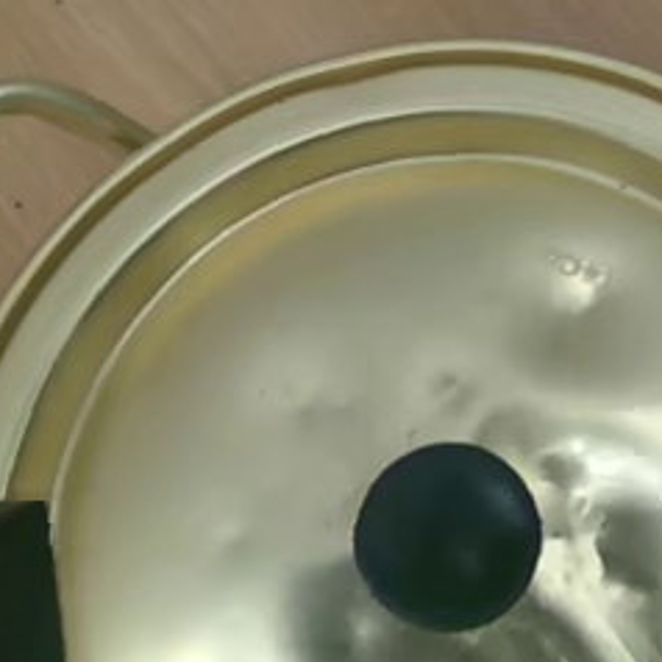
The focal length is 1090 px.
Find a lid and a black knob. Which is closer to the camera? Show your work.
Lid: pixel (541, 257), depth ≈ 18.4 cm
Black knob: pixel (446, 541), depth ≈ 14.1 cm
Compare the depths: 14.1 < 18.4
Closer: black knob
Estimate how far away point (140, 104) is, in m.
0.27
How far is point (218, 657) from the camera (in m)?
0.17
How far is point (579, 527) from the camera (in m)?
0.17
